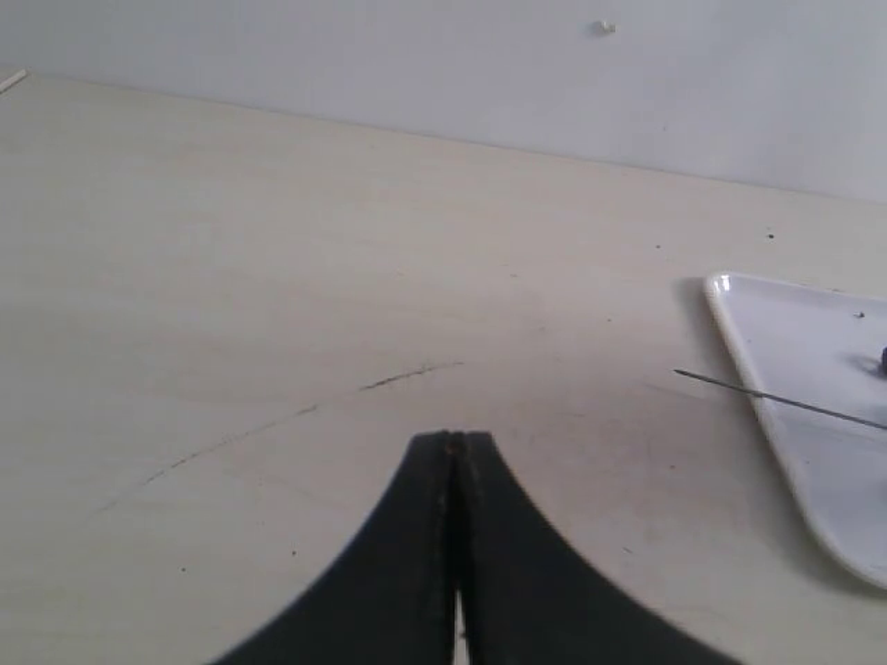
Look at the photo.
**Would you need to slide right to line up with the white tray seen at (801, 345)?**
Yes

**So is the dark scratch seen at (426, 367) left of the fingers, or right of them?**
Pretty sure it's left.

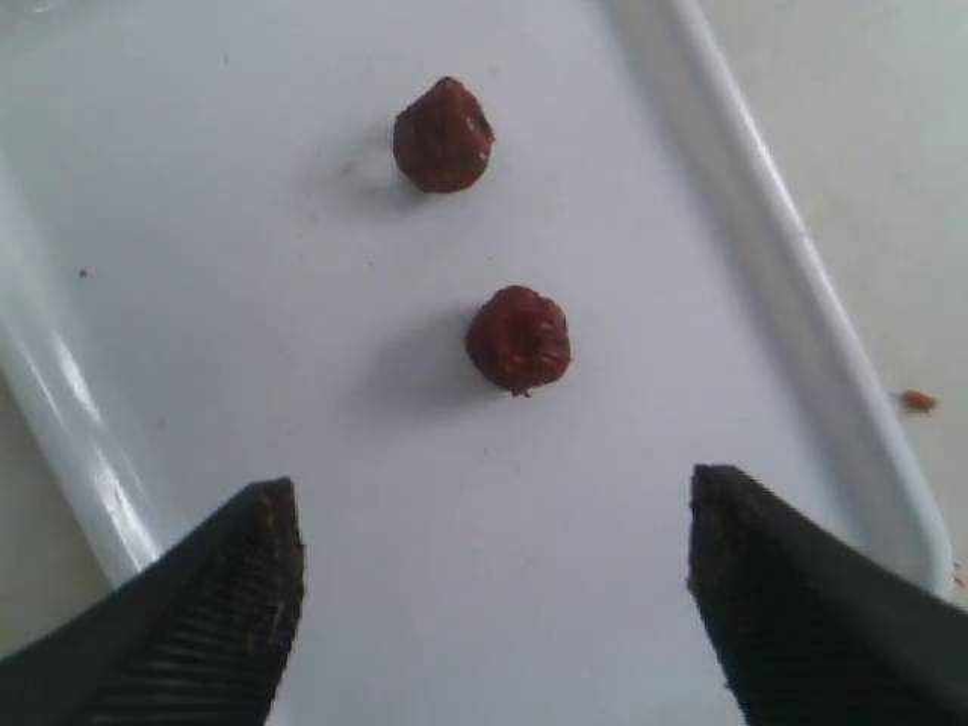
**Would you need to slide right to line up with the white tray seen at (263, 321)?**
No

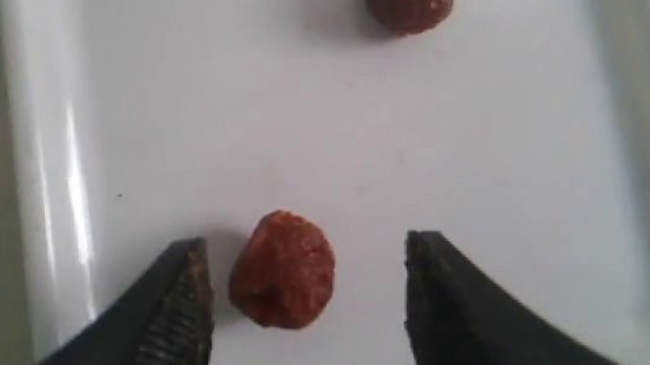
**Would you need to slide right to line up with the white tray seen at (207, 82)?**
No

